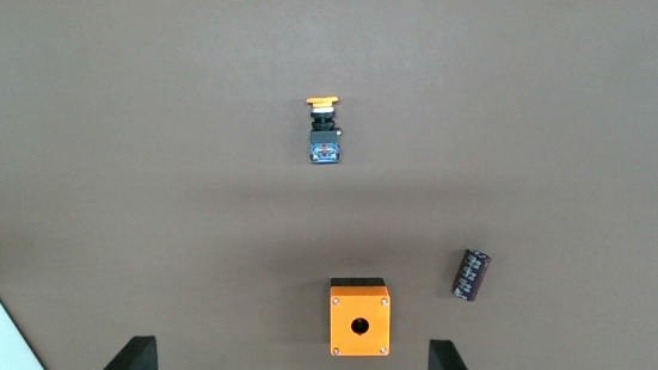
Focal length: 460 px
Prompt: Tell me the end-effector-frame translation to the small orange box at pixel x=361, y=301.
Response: 5.4 cm to the right, 12.7 cm down, 37.9 cm forward

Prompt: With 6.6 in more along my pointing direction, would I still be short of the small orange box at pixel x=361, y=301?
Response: Yes

